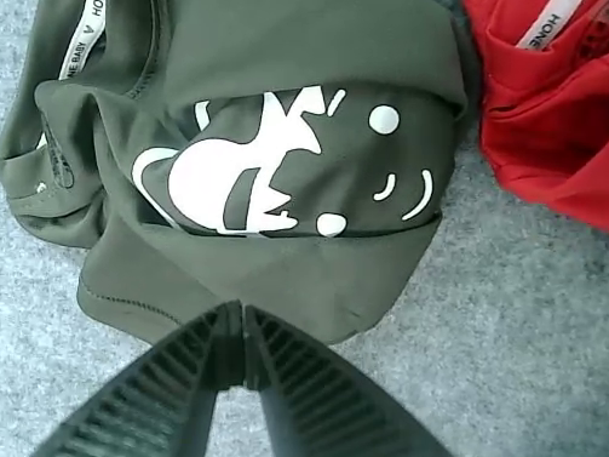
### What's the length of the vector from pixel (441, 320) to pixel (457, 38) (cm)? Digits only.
11.6

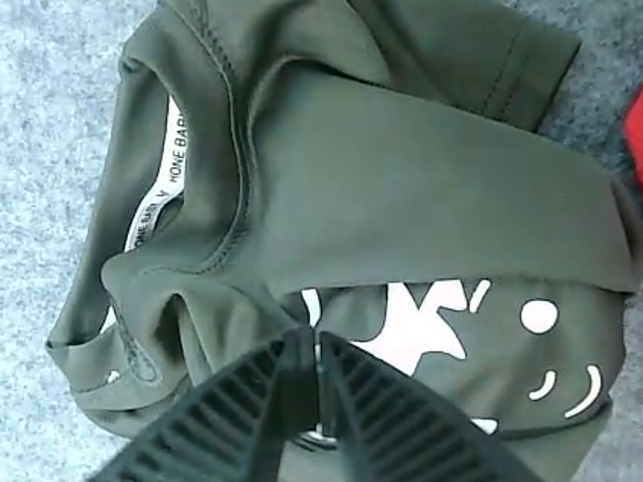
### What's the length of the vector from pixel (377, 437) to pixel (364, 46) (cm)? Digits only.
13.0

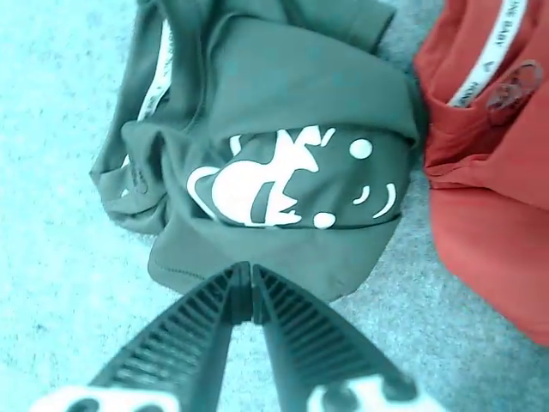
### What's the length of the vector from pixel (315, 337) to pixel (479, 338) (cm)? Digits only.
18.6

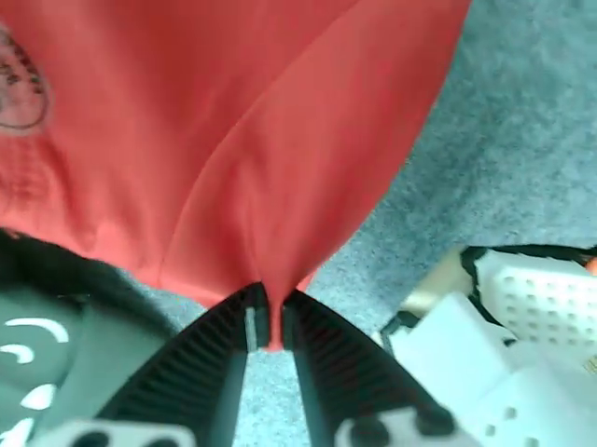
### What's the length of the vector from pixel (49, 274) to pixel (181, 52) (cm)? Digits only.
9.8

